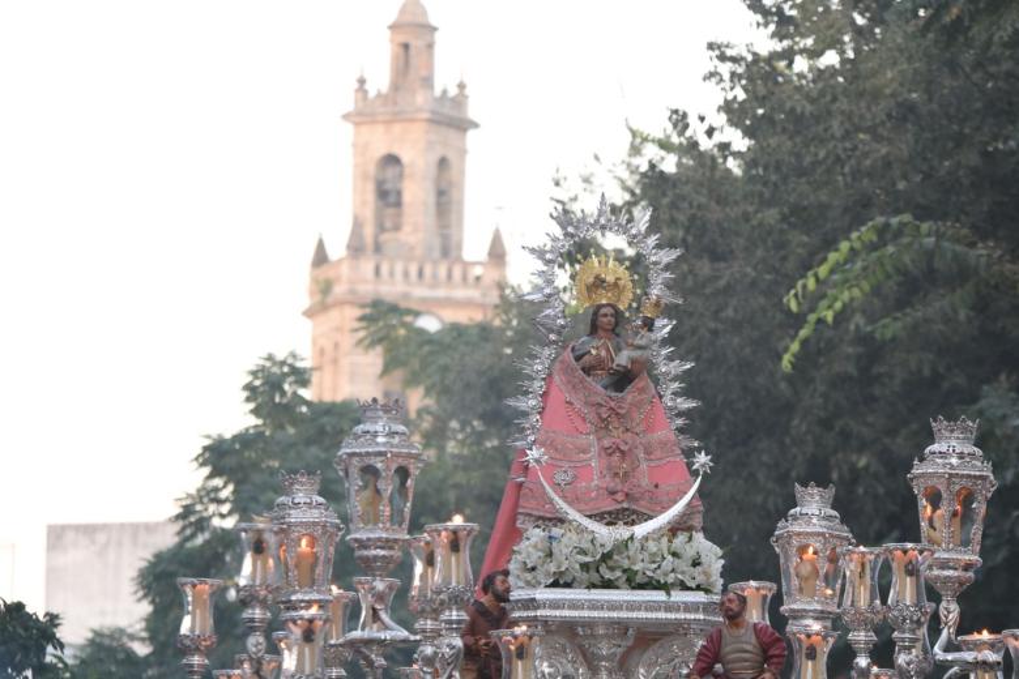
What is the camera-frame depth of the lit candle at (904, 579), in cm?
2464.1
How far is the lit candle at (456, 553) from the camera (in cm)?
2359.4
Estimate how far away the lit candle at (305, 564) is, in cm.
2450.0
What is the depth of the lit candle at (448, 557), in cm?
2360.9
